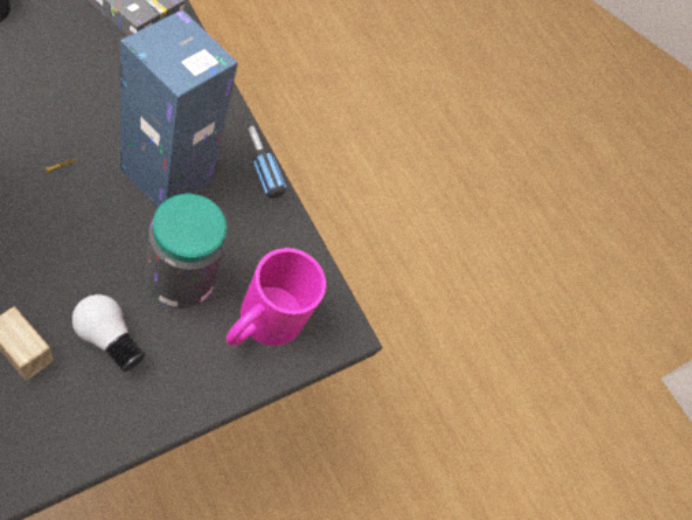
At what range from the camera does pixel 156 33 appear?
1.806ft

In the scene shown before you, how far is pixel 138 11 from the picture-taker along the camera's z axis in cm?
76.9

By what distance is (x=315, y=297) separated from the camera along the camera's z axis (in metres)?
0.632

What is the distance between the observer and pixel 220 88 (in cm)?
57.3

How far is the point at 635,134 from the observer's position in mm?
2240

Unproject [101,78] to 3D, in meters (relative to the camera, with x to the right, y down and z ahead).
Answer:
(-0.281, -0.208, 0.745)

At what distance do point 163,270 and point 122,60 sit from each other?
18.3 cm

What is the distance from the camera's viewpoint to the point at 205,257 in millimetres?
565

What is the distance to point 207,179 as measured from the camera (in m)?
0.707

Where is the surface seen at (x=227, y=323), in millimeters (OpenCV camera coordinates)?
(-119, 64, 658)

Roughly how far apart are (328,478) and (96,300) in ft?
3.178

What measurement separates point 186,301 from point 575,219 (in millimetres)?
1597

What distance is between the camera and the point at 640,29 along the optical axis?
8.192ft

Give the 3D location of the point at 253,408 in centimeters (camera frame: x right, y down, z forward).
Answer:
(-8.9, 14.3, 63.5)

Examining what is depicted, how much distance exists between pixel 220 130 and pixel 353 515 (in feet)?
3.384

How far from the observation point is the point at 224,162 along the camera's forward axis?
74.4 centimetres
